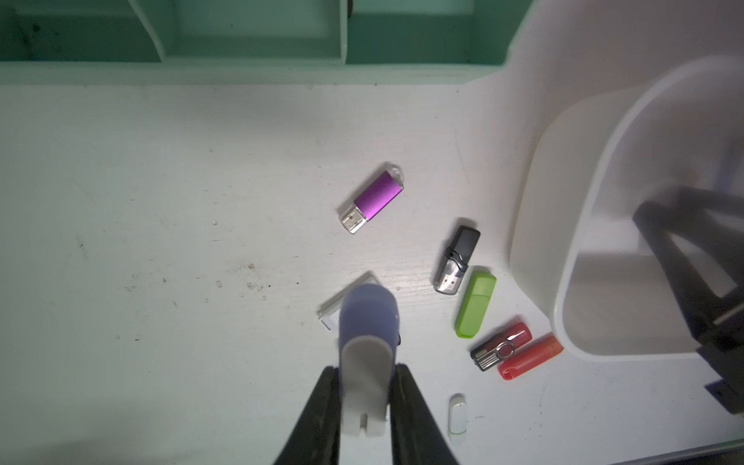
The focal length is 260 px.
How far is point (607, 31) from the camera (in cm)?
17.0
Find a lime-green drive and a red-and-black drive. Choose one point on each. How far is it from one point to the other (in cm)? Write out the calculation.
Lime-green drive: at (476, 302), depth ≈ 21.5 cm
Red-and-black drive: at (519, 336), depth ≈ 23.2 cm
Offset across the image ≈ 5.6 cm
Depth offset = 23.2 − 21.5 = 1.7 cm
Distance = √(offset across the image² + depth offset²) = √(5.6² + 1.7²) = 5.9 cm
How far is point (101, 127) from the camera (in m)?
0.155
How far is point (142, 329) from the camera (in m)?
0.198
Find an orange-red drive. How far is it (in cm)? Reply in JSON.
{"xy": [531, 355], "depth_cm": 24.3}
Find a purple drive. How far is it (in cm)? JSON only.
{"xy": [376, 198], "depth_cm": 17.9}
